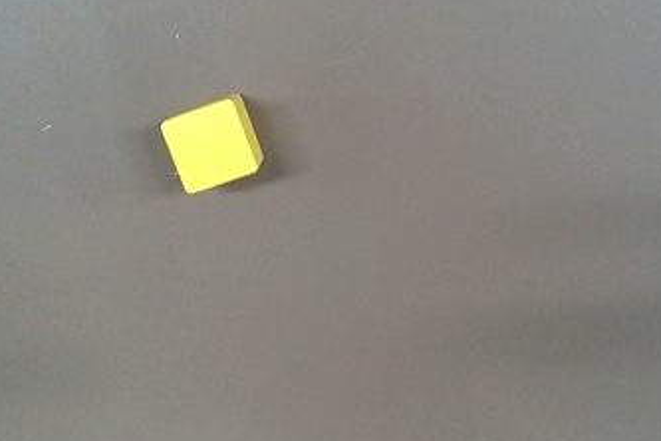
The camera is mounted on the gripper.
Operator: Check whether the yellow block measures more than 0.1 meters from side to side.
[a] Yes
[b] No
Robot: [b]
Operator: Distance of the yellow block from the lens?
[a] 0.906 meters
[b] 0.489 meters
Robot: [b]
